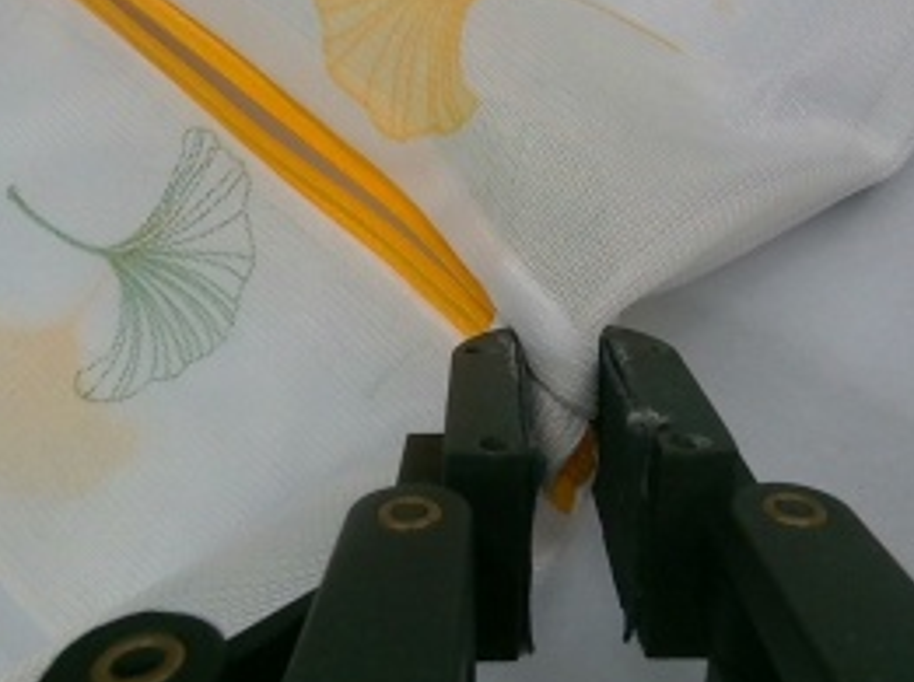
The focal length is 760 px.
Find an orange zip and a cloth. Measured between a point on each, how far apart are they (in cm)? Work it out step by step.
Orange zip: at (327, 169), depth ≈ 15.0 cm
Cloth: at (134, 358), depth ≈ 15.6 cm
Gap across the image ≈ 5.5 cm
Depth gap = 15.6 - 15.0 = 0.6 cm
Straight-line distance = √(gap across the image² + depth gap²) = √(5.5² + 0.6²) = 5.5 cm
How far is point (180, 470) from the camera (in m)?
0.147
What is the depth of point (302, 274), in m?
0.147
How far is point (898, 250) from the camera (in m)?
0.120
